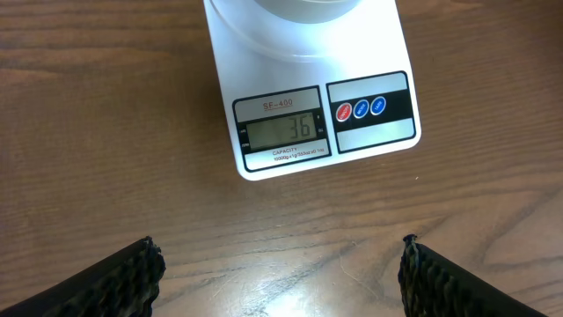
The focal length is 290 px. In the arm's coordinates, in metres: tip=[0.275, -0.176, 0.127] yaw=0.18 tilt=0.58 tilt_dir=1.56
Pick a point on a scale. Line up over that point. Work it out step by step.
Scale: at (315, 77)
Going straight down, the gripper lands at: (262, 220)
Error right in the picture ≈ 0.038 m
Error up in the picture ≈ 0.109 m
Picture right, in the arm's axes = (cos(yaw), sin(yaw)) = (cos(0.18), sin(0.18)) = (0.984, 0.179)
Picture up, in the arm's axes = (-sin(yaw), cos(yaw)) = (-0.179, 0.984)
Move = error right × picture right + error up × picture up = 0.038 × (0.984, 0.179) + 0.109 × (-0.179, 0.984) = (0.018, 0.114) m
New position = tip + move = (0.275, -0.176) + (0.018, 0.114) = (0.293, -0.062) m
Distance to move = √(0.018² + 0.114²) = 0.115 m
Lined up already (within 0.02 m)? 0.115 ≥ 0.02, so no
